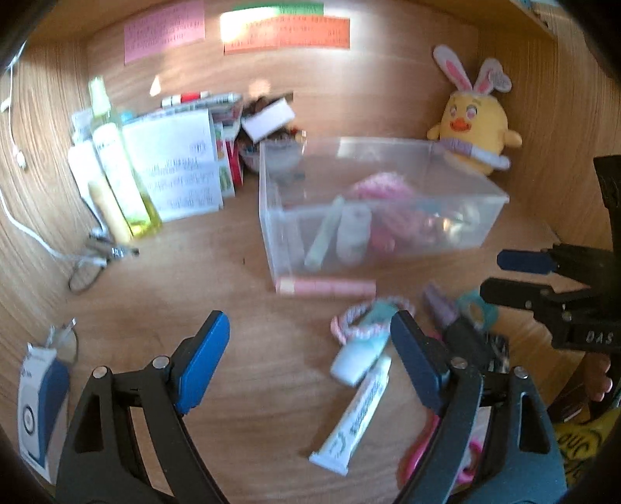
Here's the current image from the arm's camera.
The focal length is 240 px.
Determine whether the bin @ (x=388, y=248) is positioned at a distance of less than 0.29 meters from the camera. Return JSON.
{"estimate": true}
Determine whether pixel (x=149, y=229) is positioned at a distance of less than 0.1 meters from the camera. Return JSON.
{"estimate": false}
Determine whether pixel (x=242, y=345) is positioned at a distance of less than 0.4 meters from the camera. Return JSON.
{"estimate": true}
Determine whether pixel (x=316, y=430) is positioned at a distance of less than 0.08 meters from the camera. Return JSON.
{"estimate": false}
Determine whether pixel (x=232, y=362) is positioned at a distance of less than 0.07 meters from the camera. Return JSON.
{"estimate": false}
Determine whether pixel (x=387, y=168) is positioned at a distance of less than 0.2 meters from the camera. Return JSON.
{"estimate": false}
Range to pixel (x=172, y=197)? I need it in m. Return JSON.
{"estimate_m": 0.274}
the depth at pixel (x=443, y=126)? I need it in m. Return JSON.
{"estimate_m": 0.368}
